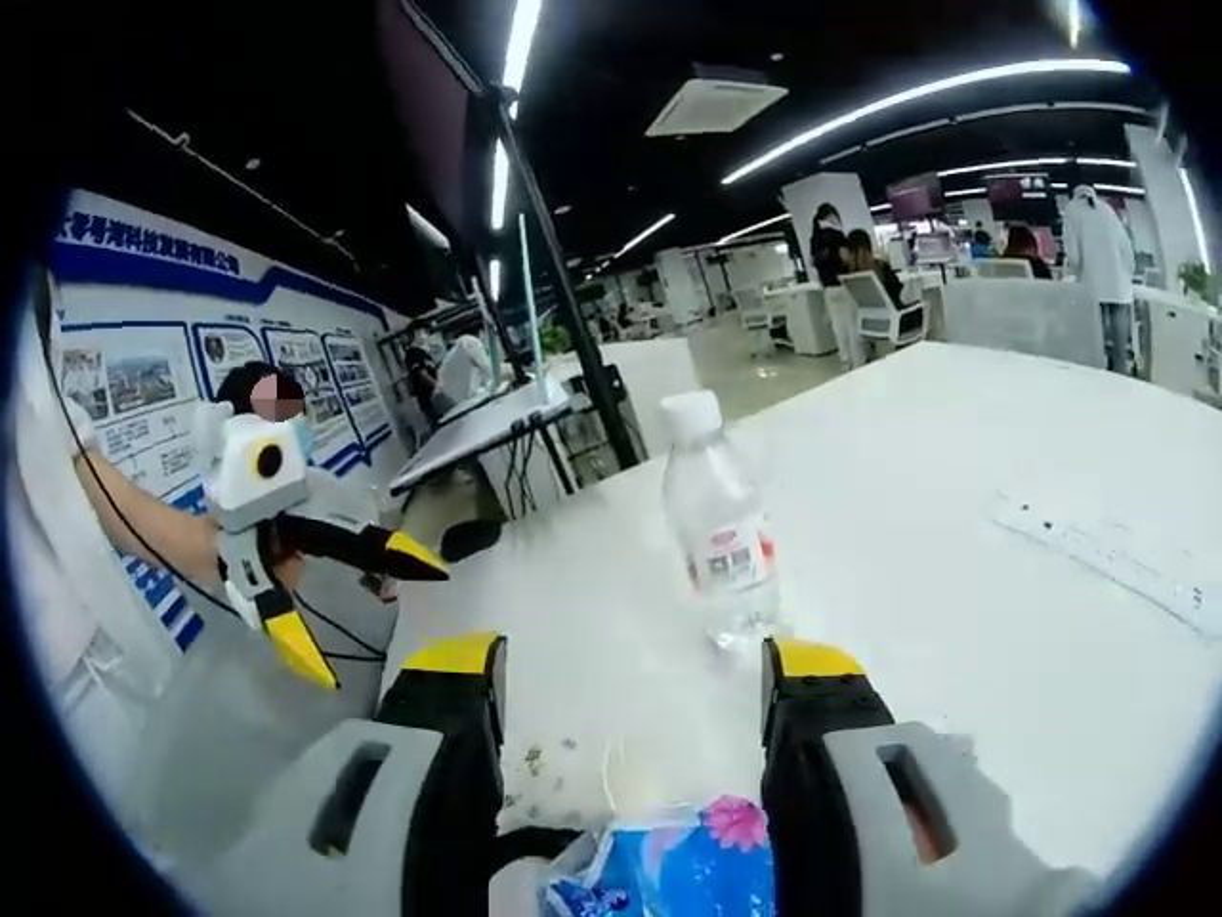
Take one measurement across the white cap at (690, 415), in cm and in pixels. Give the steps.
Actual size ≈ 2.7 cm
Edges: (668, 422), (718, 407)
Apparent size = √((718 − 668)² + (422 − 407)²) = 52 px
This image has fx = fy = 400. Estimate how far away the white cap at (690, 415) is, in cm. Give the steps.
Distance from the camera = focal length × actual size ÷ apparent size = 400 × 2.7 ÷ 52 = 20.8 cm
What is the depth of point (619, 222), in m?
4.445
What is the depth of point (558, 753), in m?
0.211
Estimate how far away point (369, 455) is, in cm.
302.5
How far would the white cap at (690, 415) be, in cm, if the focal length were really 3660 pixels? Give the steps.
Distance from the camera = focal length × actual size ÷ apparent size = 3660 × 2.7 ÷ 52 = 190.0 cm
